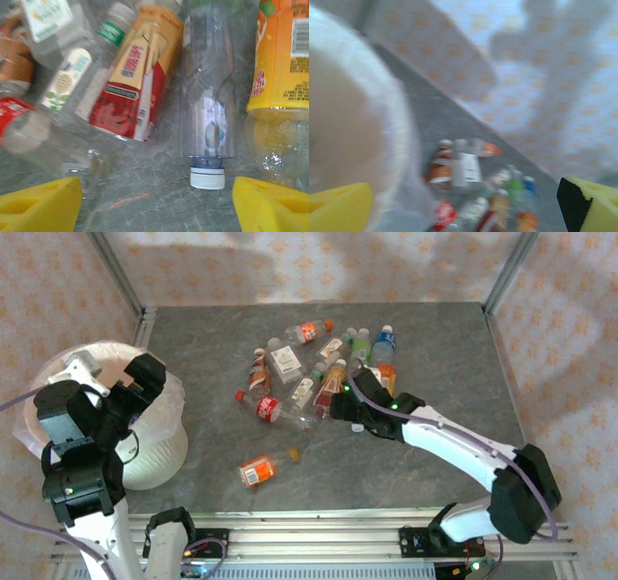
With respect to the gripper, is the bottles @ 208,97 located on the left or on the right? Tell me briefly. Hmm, right.
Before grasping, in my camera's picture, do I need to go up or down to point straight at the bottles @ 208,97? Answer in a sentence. Go up to aim at the bottles @ 208,97.
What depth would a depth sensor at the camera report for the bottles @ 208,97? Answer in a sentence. The camera is 17.5 centimeters from the bottles @ 208,97.
